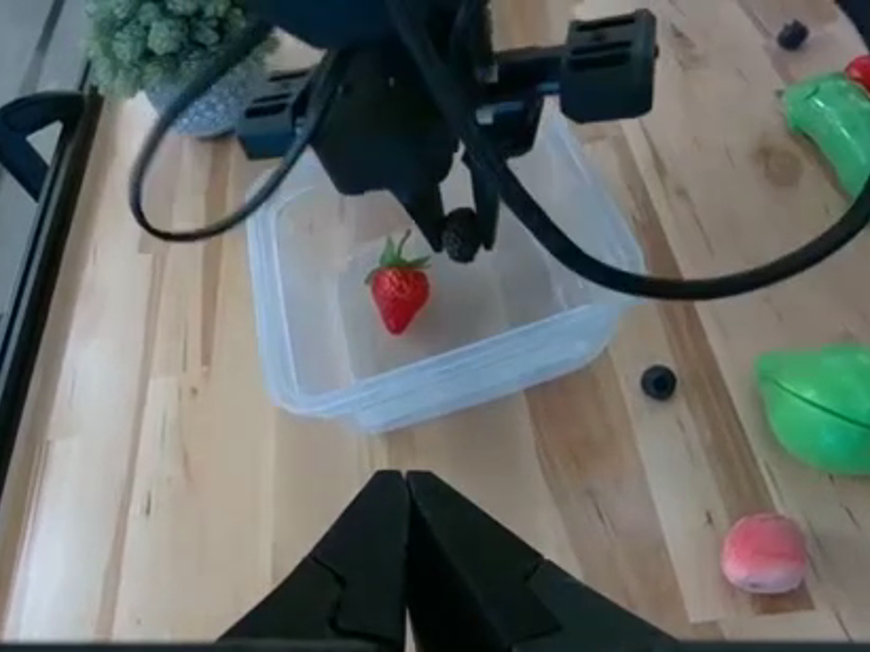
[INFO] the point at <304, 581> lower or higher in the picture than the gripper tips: lower
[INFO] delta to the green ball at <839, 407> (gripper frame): right by 16 cm / down by 3 cm / forward by 13 cm
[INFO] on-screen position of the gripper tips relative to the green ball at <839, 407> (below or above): below
